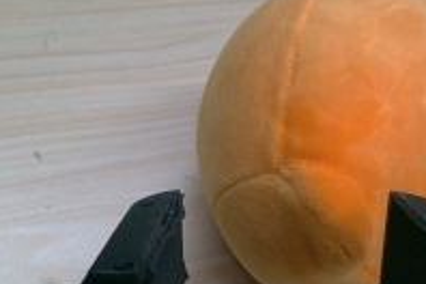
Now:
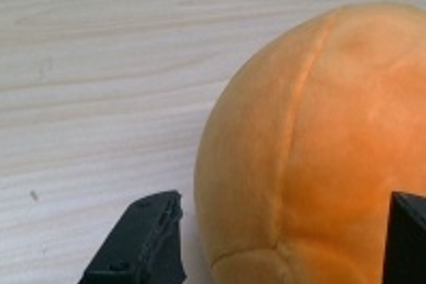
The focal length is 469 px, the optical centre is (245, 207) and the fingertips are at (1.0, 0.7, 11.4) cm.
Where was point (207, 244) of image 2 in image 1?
[210, 182]
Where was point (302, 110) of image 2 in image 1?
[303, 45]
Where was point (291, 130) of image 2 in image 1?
[293, 62]
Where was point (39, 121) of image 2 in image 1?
[43, 88]
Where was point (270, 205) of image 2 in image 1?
[272, 131]
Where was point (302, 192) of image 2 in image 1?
[303, 117]
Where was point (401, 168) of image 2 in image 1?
[396, 98]
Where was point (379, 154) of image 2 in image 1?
[376, 83]
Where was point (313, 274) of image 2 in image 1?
[314, 187]
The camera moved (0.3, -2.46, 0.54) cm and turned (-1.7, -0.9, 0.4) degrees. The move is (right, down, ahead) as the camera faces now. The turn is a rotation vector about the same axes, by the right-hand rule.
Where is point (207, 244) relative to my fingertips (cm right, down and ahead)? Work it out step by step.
Same point in image 1: (210, 182)
Lens distortion: small
With the camera's turn undone = (210, 182) rotated by (1.7, 0.9, -0.4) degrees = (217, 168)
Shift in y = 168 - 244 = -76 px
Pixels from centre = 168 - 207 = -39 px
Depth = (focal length * move down - pixels from centre * move ahead) / shift = (469 * (-2.46) - (-39) * 0.54) / (-76) = (-1153.74 - (-21.06)) / (-76) = -1132.68 / (-76) = 14.9 cm
Right of the camera = (x - centre x) * depth / focal length = (207 - 245) * 14.9 / 469 = -1.2 cm
Down from the camera = (y - centre y) * depth / focal length = (244 - 207) * 14.9 / 469 = 1.2 cm
From the fingertips = (right, down, depth) - fingertips = (-1.2, 1.2, 14.9) - (1.0, 0.7, 11.4) = (-2.2, 0.5, 3.5) cm
Is that point where the fingertips would close? no
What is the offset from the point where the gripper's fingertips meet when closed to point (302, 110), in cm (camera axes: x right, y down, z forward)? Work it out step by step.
Same point in image 1: (303, 45)
Lens distortion: small
With the camera's turn undone = (303, 45) rotated by (1.7, 0.9, -0.4) degrees = (310, 28)
Shift in y = 28 - 110 = -82 px
Pixels from centre = 28 - 207 = -179 px
Depth = (focal length * move down - pixels from centre * move ahead) / shift = (469 * (-2.46) - (-179) * 0.54) / (-82) = (-1153.74 - (-96.66)) / (-82) = -1057.08 / (-82) = 12.9 cm
Right of the camera = (x - centre x) * depth / focal length = (302 - 245) * 12.9 / 469 = 1.6 cm
Down from the camera = (y - centre y) * depth / focal length = (110 - 207) * 12.9 / 469 = -2.7 cm
From the fingertips = (right, down, depth) - fingertips = (1.6, -2.7, 12.9) - (1.0, 0.7, 11.4) = (0.6, -3.4, 1.5) cm
Is that point where the fingertips would close? no
